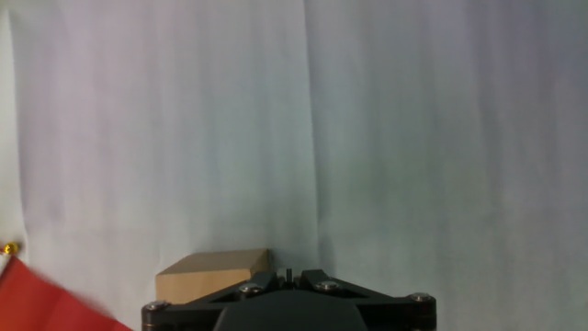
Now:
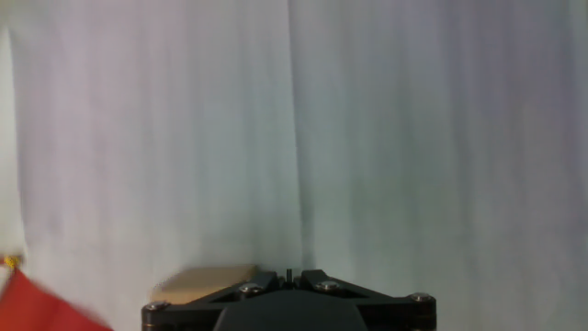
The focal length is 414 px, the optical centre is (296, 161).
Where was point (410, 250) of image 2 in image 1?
[434, 232]
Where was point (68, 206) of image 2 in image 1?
[70, 189]
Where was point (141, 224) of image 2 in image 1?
[146, 208]
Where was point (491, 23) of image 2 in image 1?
out of view
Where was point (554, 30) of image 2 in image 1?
out of view
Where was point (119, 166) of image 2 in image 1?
[124, 147]
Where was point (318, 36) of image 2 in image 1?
out of view
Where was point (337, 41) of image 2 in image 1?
out of view
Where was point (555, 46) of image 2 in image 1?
out of view
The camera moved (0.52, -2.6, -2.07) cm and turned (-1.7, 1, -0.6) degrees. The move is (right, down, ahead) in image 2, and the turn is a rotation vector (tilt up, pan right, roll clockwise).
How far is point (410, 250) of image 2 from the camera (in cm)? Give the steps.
In image 1: (434, 232)
Lens distortion: small
Without the rotation = (434, 232) rotated by (1.7, -1, 0.6) degrees = (425, 220)
Disparity in y = 220 - 250 = -30 px
Pixels from centre = 220 - 161 = 59 px
Depth = (focal length · move down - pixels from centre · move ahead) / disparity = (414 · (-2.6) - 59 · (-2.07)) / (-30) = (-1076.4 - (-122.13)) / (-30) = -954.27 / (-30) = 31.8 cm
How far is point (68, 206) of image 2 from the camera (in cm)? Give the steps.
In image 1: (70, 189)
Lens distortion: small
Without the rotation = (70, 189) rotated by (1.7, -1, 0.6) degrees = (61, 174)
Disparity in y = 174 - 206 = -32 px
Pixels from centre = 174 - 161 = 13 px
Depth = (focal length · move down - pixels from centre · move ahead) / disparity = (414 · (-2.6) - 13 · (-2.07)) / (-32) = (-1076.4 - (-26.91)) / (-32) = -1049.49 / (-32) = 32.8 cm
